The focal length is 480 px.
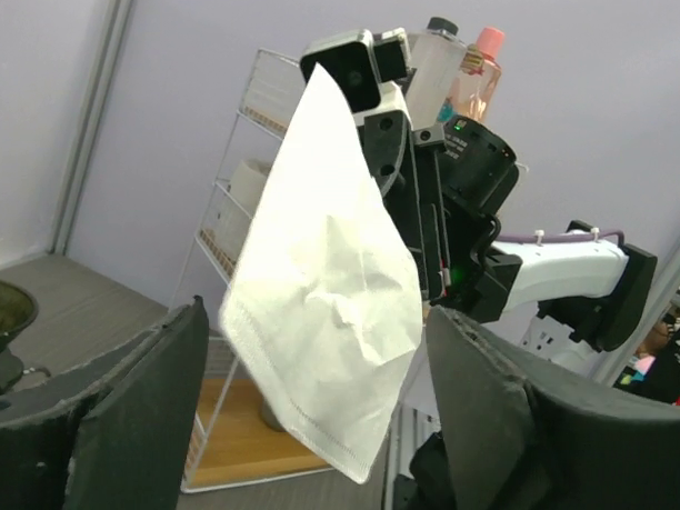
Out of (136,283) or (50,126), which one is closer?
(50,126)

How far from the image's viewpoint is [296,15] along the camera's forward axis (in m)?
0.787

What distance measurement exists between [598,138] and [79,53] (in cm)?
85.8

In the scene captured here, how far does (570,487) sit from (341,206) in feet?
0.356

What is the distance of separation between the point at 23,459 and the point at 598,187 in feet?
2.837

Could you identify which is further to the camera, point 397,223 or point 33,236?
point 33,236

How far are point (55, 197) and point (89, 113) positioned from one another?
0.551ft

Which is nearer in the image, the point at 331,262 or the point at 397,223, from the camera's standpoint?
the point at 331,262

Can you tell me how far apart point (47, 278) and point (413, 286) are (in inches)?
33.21

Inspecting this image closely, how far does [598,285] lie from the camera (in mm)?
491

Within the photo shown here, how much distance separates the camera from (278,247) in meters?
0.135

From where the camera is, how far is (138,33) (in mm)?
831

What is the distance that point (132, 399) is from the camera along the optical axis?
0.084 meters

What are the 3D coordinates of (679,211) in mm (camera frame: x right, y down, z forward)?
(541, -69, 771)

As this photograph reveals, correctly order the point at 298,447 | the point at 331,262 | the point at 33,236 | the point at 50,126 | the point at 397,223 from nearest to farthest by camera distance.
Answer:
the point at 331,262 → the point at 397,223 → the point at 298,447 → the point at 50,126 → the point at 33,236

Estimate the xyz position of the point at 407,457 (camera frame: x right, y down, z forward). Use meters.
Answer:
(0.108, 0.326, 0.774)

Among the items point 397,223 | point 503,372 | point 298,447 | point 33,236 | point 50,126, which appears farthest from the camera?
point 33,236

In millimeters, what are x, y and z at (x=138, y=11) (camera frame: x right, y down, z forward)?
(-352, -424, 823)

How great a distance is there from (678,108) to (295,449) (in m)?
0.766

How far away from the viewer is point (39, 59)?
2.338 feet

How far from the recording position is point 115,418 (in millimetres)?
77

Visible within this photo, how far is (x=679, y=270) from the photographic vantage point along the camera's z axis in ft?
2.573

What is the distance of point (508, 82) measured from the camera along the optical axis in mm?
763
